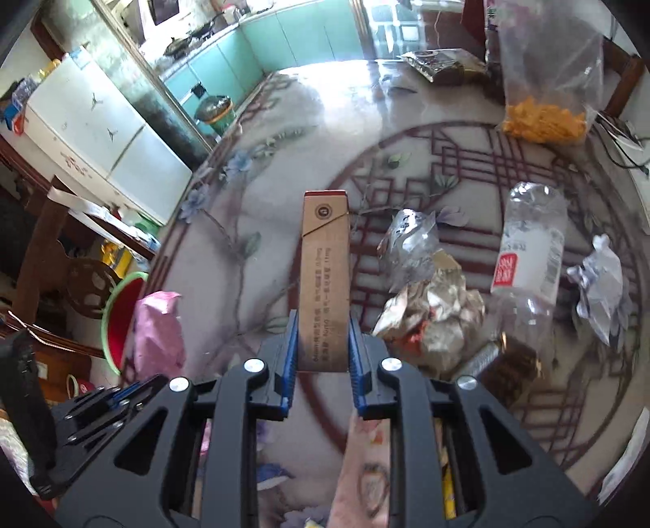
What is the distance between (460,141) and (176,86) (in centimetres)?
199.6

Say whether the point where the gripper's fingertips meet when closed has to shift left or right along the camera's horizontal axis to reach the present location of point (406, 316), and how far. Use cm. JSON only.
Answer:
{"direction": "right", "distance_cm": 5.0}

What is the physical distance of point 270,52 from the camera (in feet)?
6.22

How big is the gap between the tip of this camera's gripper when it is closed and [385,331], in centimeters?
3.9

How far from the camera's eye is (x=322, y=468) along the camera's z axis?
151 millimetres

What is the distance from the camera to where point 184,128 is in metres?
1.39

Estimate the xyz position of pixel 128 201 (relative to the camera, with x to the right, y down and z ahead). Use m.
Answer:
(-1.276, -0.349, 1.236)

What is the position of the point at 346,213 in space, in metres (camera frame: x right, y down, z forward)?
(0.011, -0.020, 0.121)

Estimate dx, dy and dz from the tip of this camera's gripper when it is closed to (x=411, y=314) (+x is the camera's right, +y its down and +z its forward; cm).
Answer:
(5.3, 0.0, 1.4)

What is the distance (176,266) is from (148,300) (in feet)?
0.42

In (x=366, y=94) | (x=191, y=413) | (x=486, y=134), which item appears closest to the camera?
(x=191, y=413)

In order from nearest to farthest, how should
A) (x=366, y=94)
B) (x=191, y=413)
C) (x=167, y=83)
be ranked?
(x=191, y=413), (x=366, y=94), (x=167, y=83)

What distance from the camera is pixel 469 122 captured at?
256 millimetres

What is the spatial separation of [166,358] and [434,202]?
0.28 m

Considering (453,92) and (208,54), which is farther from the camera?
(208,54)

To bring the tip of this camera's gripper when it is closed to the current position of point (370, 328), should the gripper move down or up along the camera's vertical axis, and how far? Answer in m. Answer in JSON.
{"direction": "down", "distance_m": 0.023}

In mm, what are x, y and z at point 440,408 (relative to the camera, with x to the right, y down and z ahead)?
(38, 50, 63)

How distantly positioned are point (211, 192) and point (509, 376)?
38.5cm

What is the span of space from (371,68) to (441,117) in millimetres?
205

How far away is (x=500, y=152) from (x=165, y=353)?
1.311ft

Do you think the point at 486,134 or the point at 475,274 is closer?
the point at 475,274

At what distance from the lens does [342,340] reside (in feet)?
0.34

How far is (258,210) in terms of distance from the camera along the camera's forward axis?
0.28 m

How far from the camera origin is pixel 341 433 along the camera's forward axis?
0.533 ft

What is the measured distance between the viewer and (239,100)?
197.8cm

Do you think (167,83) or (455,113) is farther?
(167,83)

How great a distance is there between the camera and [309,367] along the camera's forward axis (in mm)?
102
